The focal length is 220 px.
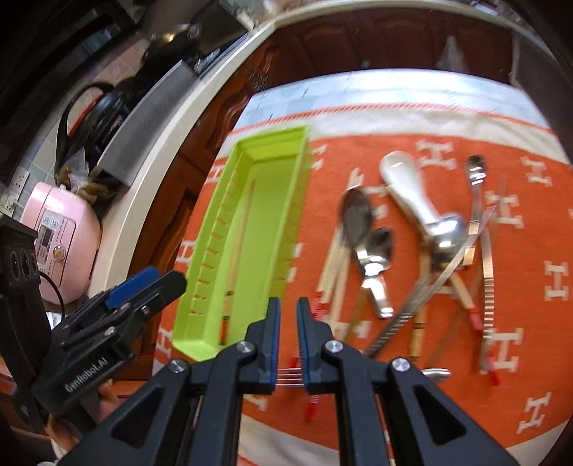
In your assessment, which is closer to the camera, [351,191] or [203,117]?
[351,191]

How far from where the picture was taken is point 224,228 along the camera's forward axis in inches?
11.40

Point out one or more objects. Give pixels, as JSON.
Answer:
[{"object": "orange cloth", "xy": [519, 323]}]

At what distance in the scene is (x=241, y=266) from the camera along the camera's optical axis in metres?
0.269

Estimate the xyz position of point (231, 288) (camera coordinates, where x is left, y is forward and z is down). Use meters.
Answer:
(0.070, 0.264, 0.051)

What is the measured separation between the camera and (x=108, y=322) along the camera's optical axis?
0.282 feet

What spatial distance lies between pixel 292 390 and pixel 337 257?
14.6cm

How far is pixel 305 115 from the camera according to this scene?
32.7cm

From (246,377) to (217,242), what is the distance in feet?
0.763

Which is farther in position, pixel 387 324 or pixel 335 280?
pixel 335 280

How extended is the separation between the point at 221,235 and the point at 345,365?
0.819ft

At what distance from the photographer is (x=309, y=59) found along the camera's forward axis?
2.449ft

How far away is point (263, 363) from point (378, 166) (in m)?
0.247

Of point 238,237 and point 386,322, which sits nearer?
point 386,322

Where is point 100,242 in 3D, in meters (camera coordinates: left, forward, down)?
(0.396, 0.339, -0.009)

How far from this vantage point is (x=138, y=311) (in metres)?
0.103

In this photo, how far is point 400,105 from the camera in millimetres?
252

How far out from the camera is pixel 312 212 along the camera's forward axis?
254mm
